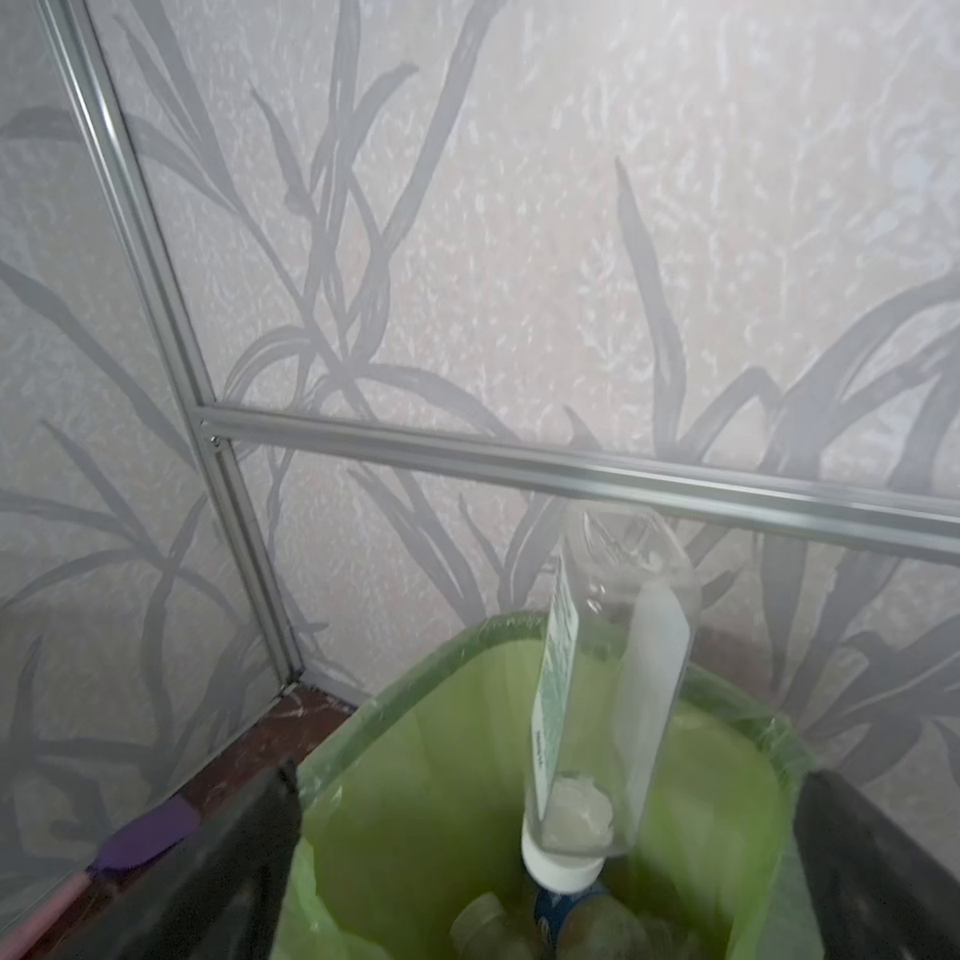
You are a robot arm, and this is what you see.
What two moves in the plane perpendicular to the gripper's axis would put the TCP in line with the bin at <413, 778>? It's 8.2 cm to the left and 24.4 cm down in the gripper's frame.
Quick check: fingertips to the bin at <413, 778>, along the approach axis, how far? That'd be 18.3 cm.
